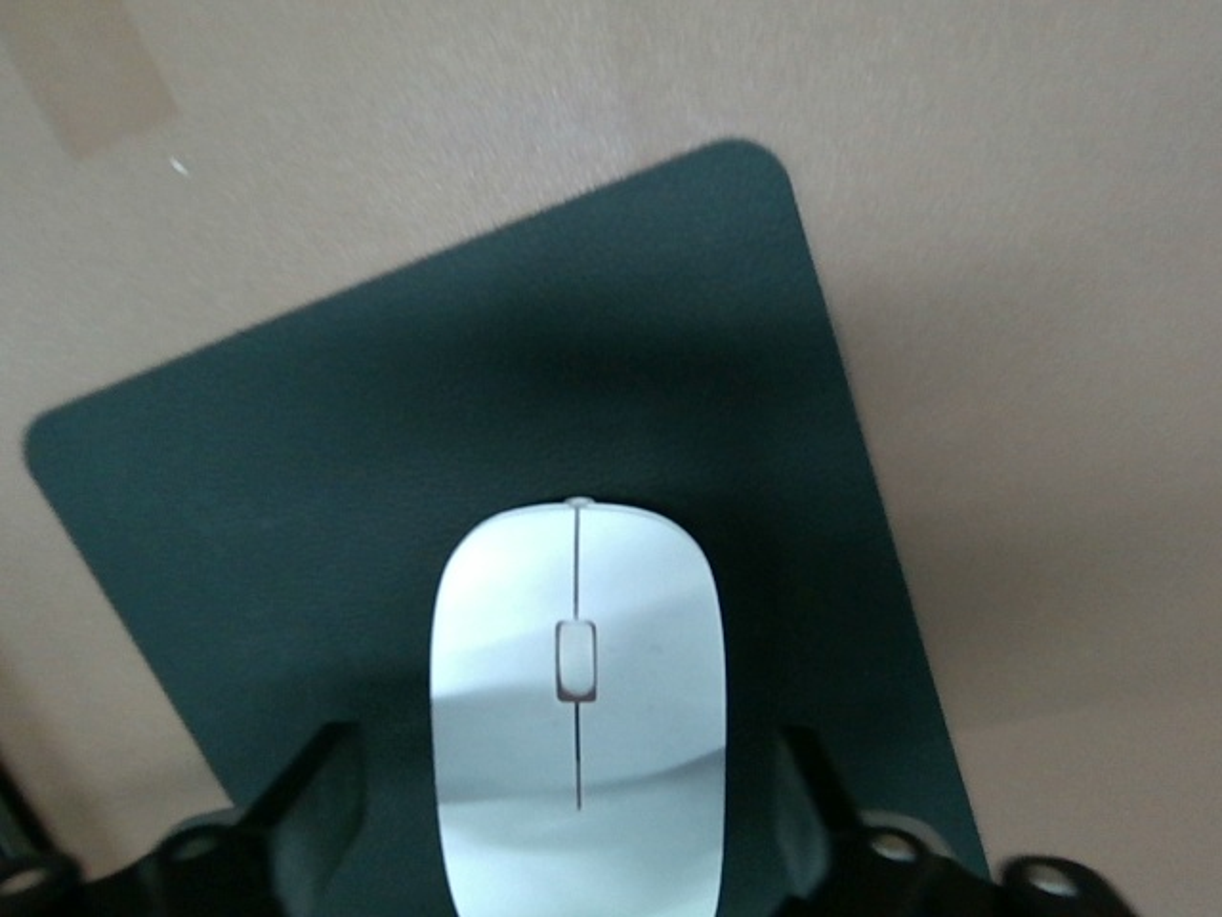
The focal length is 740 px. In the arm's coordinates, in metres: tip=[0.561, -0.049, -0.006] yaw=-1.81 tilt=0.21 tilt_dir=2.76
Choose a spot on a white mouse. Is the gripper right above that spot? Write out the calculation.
White mouse: pixel (575, 690)
Going straight down, the gripper lands at: (570, 746)
Offset right in the image ≈ 0.003 m
Offset up in the image ≈ 0.023 m
Image right, in the arm's axes = (cos(yaw), sin(yaw)) = (cos(-1.81), sin(-1.81)) = (-0.237, -0.972)
Image up, in the arm's axes = (-sin(yaw), cos(yaw)) = (0.972, -0.237)
Move = offset right * image right + offset up * image up = 0.003 * (-0.237, -0.972) + 0.023 * (0.972, -0.237) = (0.022, -0.008) m
Target = tip + move = (0.561, -0.049) + (0.022, -0.008) = (0.583, -0.057) m
Length of the move = sqrt(0.022^2 + (-0.008)^2) = 0.023 m
Lined up (within 0.02 m)? 0.023 >= 0.02, so no
